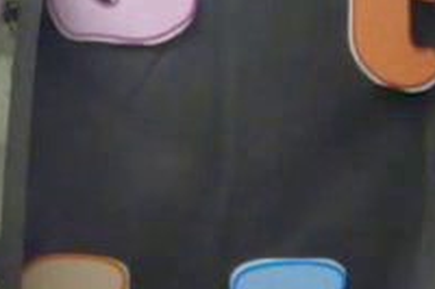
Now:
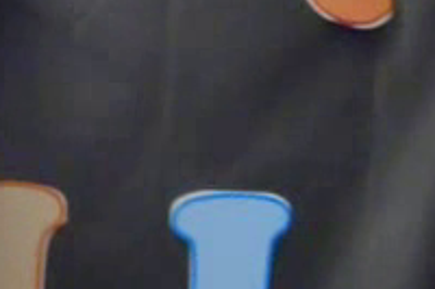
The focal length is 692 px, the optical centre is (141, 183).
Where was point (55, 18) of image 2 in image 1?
[114, 91]
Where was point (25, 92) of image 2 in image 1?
[87, 165]
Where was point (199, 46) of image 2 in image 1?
[255, 114]
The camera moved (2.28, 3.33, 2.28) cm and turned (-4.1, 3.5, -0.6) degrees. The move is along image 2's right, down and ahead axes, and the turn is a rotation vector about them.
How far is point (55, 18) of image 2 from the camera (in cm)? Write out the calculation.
In image 1: (114, 91)
Lens distortion: too large to triangulate
Depth ≈ 82.1 cm
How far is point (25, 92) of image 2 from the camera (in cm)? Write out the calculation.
In image 1: (87, 165)
Lens distortion: too large to triangulate
Depth ≈ 79.9 cm
